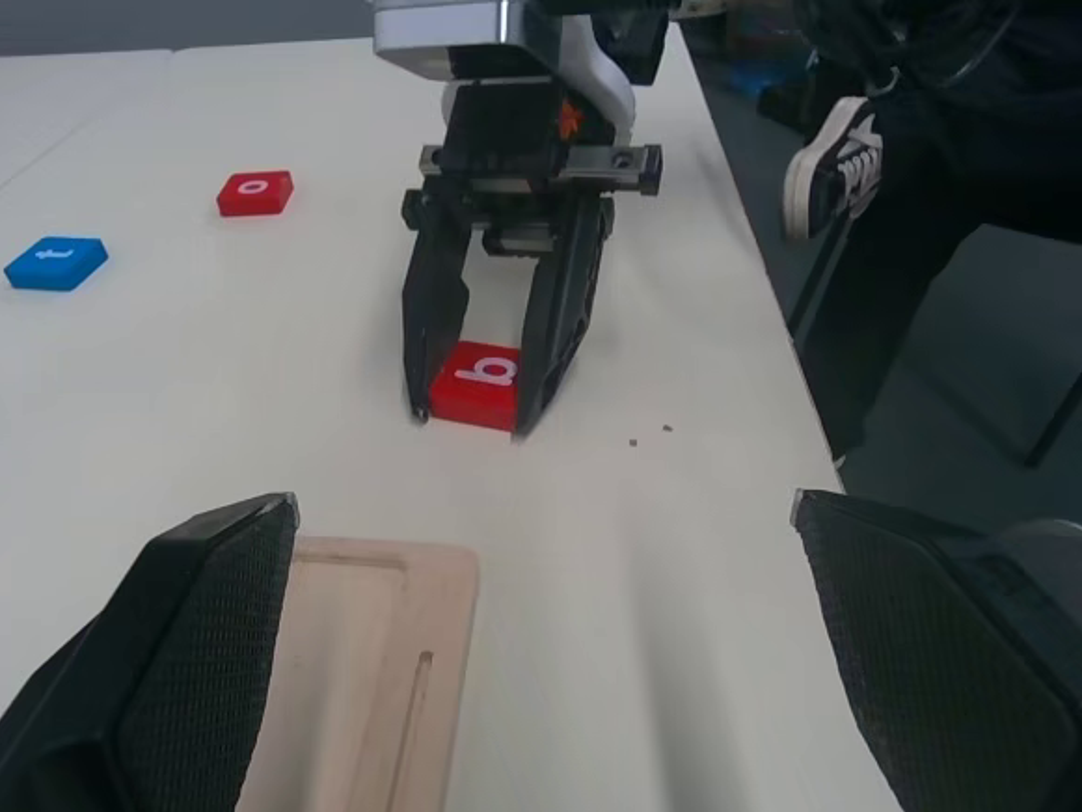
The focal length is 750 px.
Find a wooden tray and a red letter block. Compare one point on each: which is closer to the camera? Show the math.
Wooden tray: pixel (345, 786), depth ≈ 15.2 cm
Red letter block: pixel (473, 392), depth ≈ 23.8 cm
Comparison: 15.2 < 23.8
Closer to the camera: wooden tray
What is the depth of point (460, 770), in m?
0.155
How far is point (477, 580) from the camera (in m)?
0.188
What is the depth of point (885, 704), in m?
0.081
